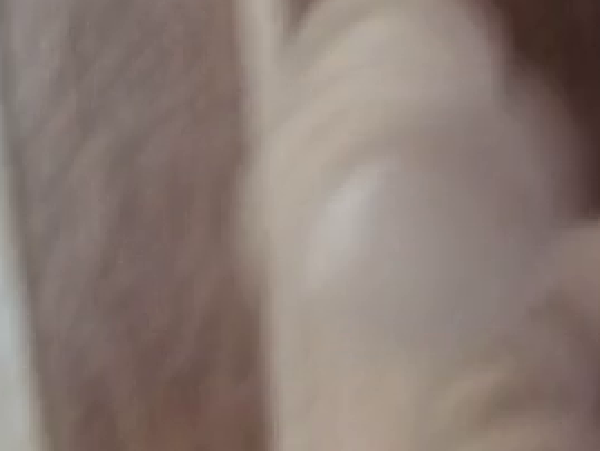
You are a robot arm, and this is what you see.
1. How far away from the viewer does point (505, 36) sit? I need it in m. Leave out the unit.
0.093
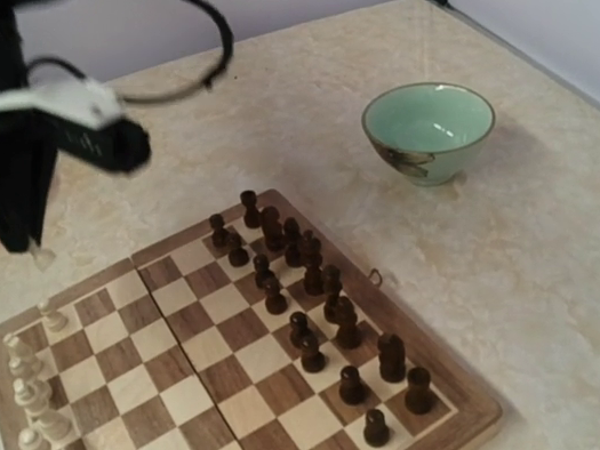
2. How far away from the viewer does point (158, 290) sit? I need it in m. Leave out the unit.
0.453
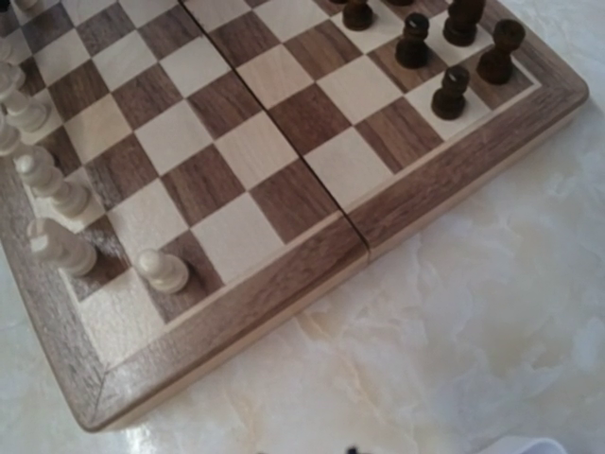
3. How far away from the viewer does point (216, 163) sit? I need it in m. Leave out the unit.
0.217
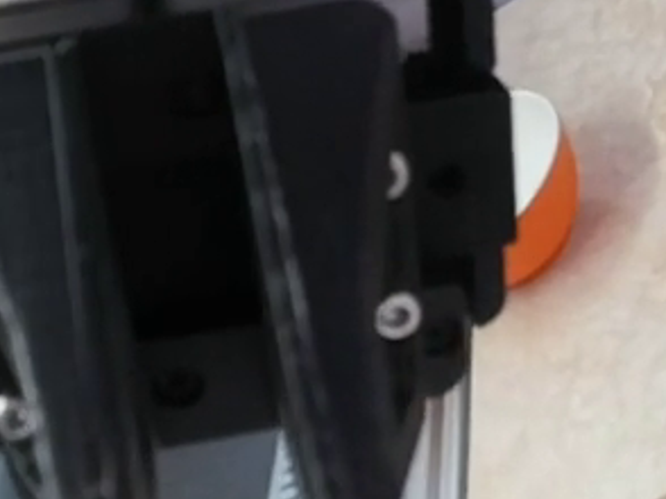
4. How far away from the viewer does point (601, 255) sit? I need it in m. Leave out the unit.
0.565
